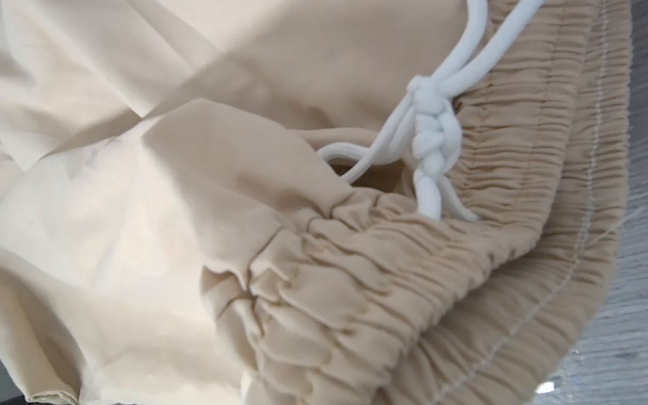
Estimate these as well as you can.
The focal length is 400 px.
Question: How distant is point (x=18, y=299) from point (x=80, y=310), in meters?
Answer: I get 0.07 meters.

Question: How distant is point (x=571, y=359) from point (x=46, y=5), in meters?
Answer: I get 0.35 meters.

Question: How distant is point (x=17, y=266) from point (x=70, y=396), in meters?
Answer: I get 0.10 meters.

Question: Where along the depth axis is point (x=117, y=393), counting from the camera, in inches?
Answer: Maybe 11 inches.

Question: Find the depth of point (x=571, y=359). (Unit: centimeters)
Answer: 17 centimeters, roughly.

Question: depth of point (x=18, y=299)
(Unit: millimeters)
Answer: Depth: 318 millimeters.

